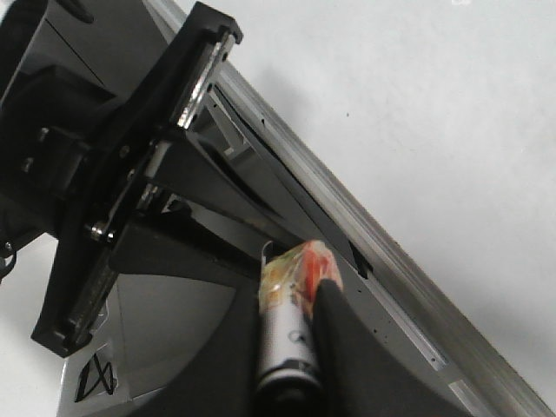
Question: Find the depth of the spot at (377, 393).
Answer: 0.064 m

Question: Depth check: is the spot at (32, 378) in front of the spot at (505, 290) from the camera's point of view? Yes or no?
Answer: no

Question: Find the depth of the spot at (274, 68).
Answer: 0.270 m

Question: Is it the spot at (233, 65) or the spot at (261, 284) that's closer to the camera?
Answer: the spot at (261, 284)

